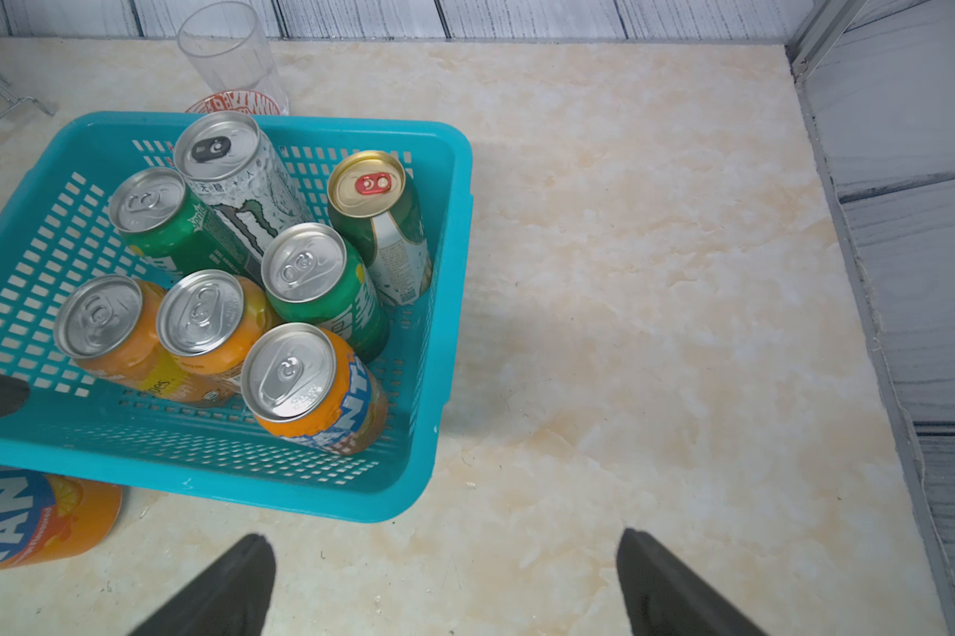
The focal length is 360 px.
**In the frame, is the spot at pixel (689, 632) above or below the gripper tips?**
Below.

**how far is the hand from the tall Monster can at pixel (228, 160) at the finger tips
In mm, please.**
230 mm.

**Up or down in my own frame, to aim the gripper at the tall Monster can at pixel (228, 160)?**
Up.

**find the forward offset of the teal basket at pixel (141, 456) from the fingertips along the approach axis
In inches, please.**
3.8 in.

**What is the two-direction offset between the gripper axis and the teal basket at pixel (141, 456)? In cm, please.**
18.2 cm left / 7.0 cm down.

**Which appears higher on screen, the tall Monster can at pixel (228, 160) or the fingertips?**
The tall Monster can at pixel (228, 160).

